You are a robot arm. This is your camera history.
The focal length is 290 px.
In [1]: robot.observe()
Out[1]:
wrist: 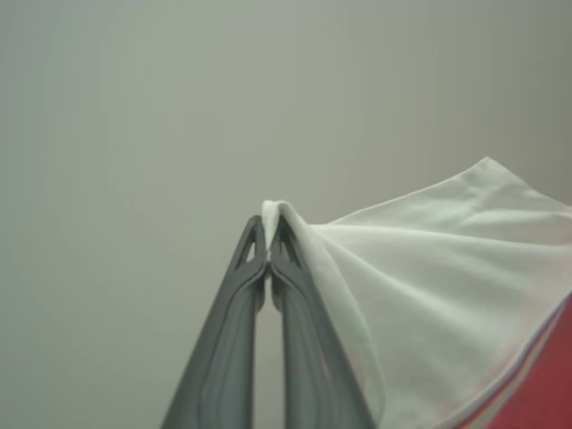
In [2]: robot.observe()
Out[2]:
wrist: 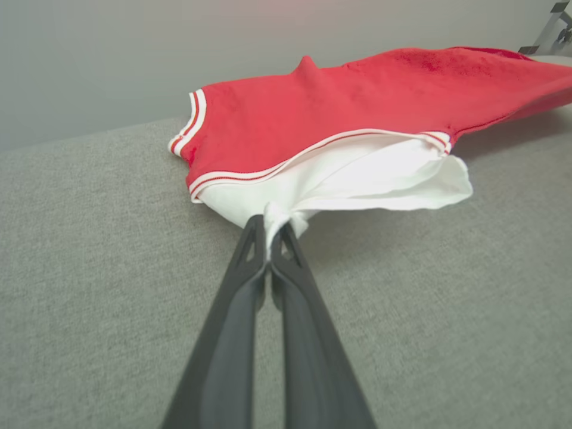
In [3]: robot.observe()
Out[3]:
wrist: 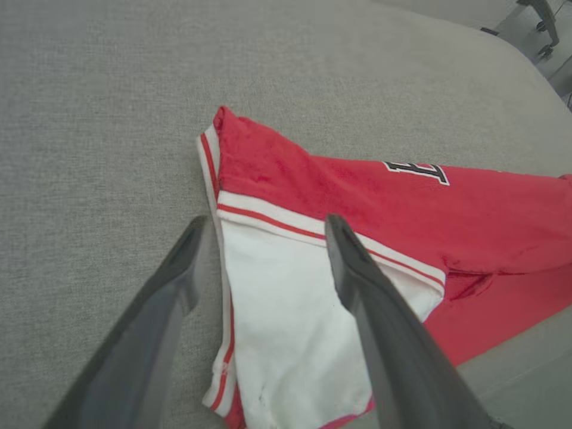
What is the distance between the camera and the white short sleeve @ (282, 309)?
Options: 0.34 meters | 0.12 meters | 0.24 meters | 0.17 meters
0.17 meters

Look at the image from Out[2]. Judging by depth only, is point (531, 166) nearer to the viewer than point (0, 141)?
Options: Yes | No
Yes

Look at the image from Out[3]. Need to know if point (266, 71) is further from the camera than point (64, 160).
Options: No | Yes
Yes

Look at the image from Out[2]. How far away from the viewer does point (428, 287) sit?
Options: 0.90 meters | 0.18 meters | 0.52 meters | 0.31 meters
0.18 meters

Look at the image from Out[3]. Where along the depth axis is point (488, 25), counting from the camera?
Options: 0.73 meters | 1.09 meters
0.73 meters

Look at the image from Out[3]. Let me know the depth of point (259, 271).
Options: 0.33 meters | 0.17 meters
0.17 meters

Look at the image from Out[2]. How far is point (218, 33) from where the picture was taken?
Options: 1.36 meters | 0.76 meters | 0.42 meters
0.42 meters

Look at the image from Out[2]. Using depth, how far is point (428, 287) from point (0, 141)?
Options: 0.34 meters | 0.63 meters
0.63 meters

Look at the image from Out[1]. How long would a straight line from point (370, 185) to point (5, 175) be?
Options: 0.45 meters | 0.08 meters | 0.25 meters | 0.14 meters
0.45 meters

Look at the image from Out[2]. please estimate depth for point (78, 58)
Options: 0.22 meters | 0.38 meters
0.38 meters

